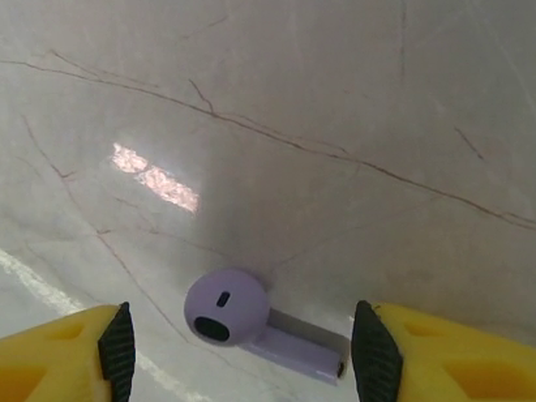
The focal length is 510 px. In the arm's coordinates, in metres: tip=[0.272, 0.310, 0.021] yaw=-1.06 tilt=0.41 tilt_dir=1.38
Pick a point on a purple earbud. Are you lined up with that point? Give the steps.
Purple earbud: at (243, 323)
Where the gripper would land: (242, 330)
Error right in the image ≈ 0.001 m
Error up in the image ≈ 0.003 m
Image right, in the arm's axes = (cos(yaw), sin(yaw)) = (cos(-1.06), sin(-1.06)) = (0.489, -0.872)
Image up, in the arm's axes = (-sin(yaw), cos(yaw)) = (0.872, 0.489)
Move = error right · image right + error up · image up = 0.001 · (0.489, -0.872) + 0.003 · (0.872, 0.489) = (0.003, 0.001) m
Target = tip + move = (0.272, 0.310) + (0.003, 0.001) = (0.275, 0.311) m
Distance to move = √(0.003² + 0.001²) = 0.003 m
Lined up (within 0.02 m)? 0.003 < 0.02, so yes
